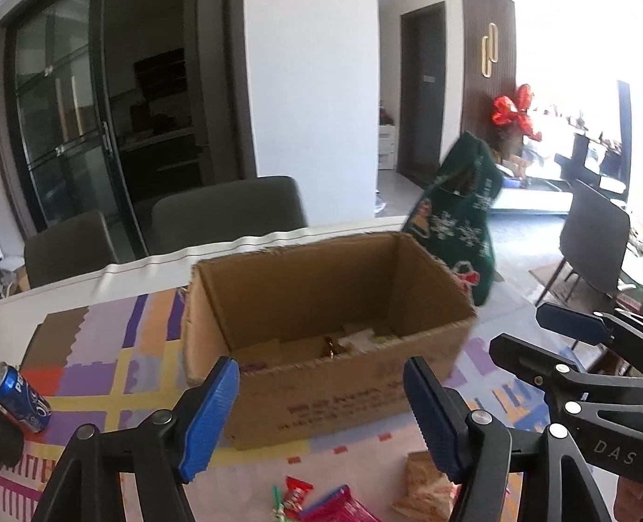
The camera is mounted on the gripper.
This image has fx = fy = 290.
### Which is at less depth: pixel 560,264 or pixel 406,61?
pixel 560,264

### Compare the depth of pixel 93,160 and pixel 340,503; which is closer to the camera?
pixel 340,503

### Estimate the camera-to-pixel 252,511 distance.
19.4 cm

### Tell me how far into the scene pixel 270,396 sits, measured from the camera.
19.0 cm

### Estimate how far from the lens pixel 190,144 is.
280.0 cm

